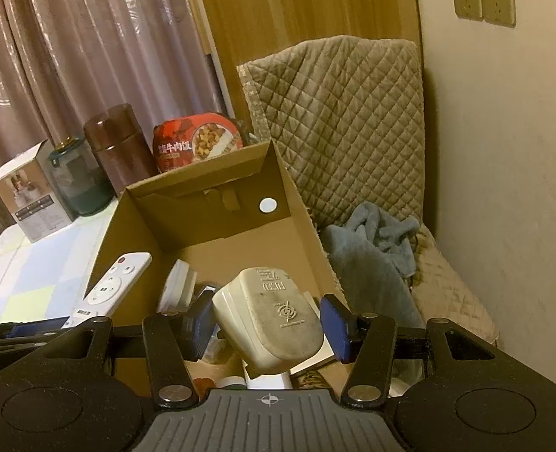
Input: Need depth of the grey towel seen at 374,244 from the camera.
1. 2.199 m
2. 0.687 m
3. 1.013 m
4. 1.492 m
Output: 2
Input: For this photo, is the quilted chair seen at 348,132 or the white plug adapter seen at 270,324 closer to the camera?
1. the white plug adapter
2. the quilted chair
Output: 1
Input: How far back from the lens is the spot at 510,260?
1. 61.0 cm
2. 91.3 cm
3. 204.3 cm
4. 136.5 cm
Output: 1
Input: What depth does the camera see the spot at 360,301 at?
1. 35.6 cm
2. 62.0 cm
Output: 2
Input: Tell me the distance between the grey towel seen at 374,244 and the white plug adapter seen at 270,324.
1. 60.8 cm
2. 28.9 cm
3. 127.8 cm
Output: 1
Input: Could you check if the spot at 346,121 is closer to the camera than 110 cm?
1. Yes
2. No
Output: 1
